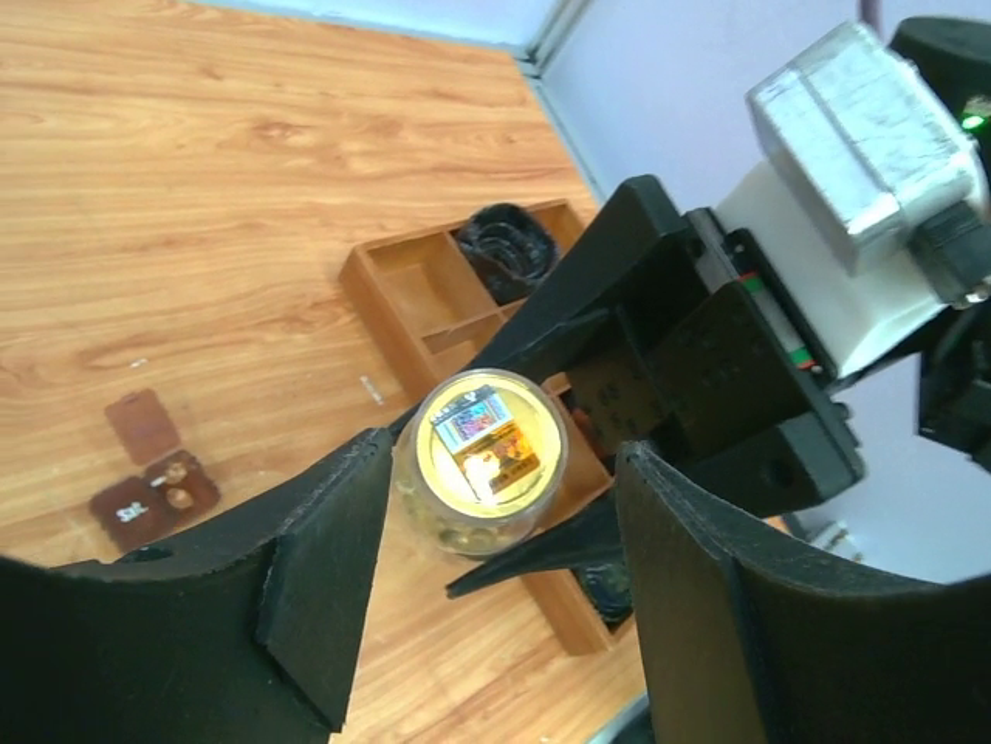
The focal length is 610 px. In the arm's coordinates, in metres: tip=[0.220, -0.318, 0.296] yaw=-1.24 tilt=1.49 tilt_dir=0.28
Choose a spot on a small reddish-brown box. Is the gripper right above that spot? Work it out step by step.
Small reddish-brown box: at (152, 473)
Spot straight below the gripper: (502, 452)
Offset right in the image ≈ -0.087 m
Offset up in the image ≈ 0.076 m (measured in the arm's xy plane; from this camera angle, the point appears below the landing spot)
Image right, in the arm's axes = (cos(yaw), sin(yaw)) = (cos(-1.24), sin(-1.24)) = (0.325, -0.946)
Image up, in the arm's axes = (-sin(yaw), cos(yaw)) = (0.946, 0.325)
Move = offset right * image right + offset up * image up = -0.087 * (0.325, -0.946) + 0.076 * (0.946, 0.325) = (0.044, 0.107) m
Goal = tip + move = (0.220, -0.318) + (0.044, 0.107) = (0.264, -0.211) m
Length of the move = sqrt(0.044^2 + 0.107^2) = 0.116 m
Lined up (within 0.02 m)? 0.116 >= 0.02, so no
